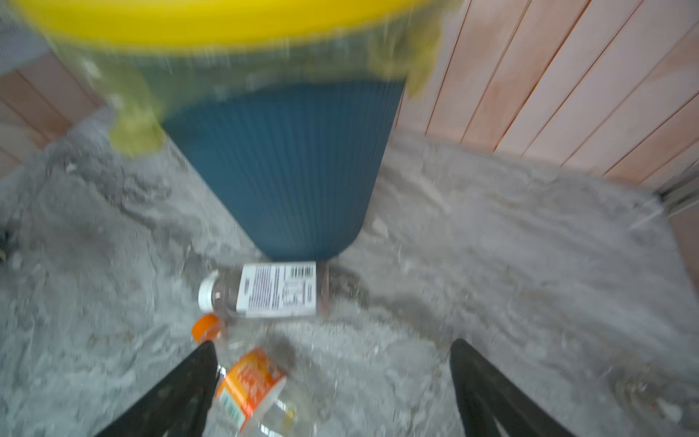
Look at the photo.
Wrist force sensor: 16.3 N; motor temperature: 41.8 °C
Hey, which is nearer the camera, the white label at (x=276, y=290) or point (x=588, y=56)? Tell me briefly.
The white label at (x=276, y=290) is closest.
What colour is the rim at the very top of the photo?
Bright yellow
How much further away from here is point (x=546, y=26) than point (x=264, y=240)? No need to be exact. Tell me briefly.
Approximately 5 centimeters.
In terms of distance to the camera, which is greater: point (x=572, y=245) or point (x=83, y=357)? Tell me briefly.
Point (x=572, y=245) is farther.
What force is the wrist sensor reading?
16.3 N
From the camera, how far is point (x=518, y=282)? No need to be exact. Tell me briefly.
33 centimeters, roughly.
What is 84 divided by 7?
12
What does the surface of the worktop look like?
It is grey with a mottled, marble-like pattern.
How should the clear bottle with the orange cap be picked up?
Gently, around its body
